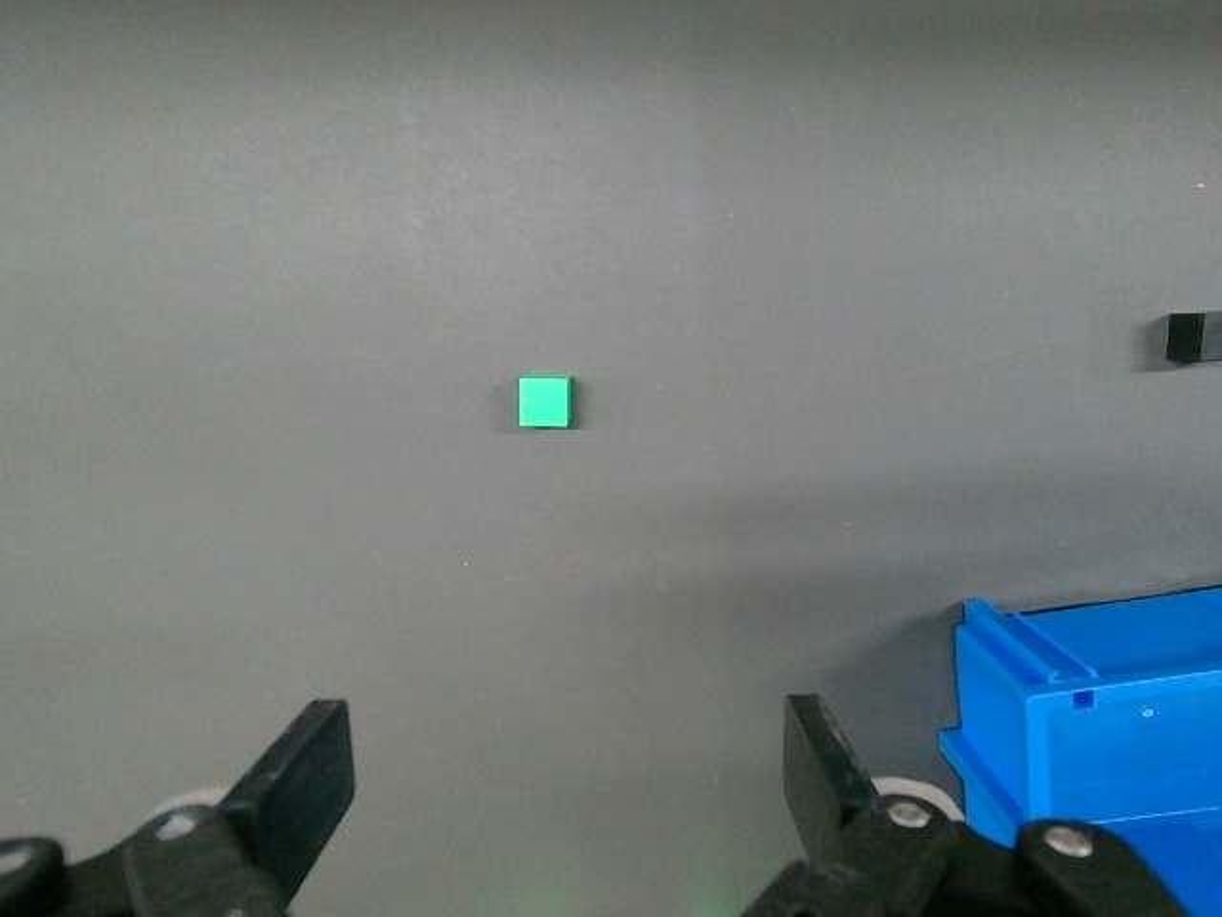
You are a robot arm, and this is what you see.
> Am I right that the green cube at [545, 402] is wider than 20 millimetres?
Yep
> How far is the green cube at [545, 402] from the black cube at [1188, 339]? No need to be exact. Say it as you would aloud.
Four hundred seventy-six millimetres
> Give me the range from the camera to the black cube at [1188, 339]. No need to be exact. Say it as you would aloud.
Five hundred thirty-nine millimetres
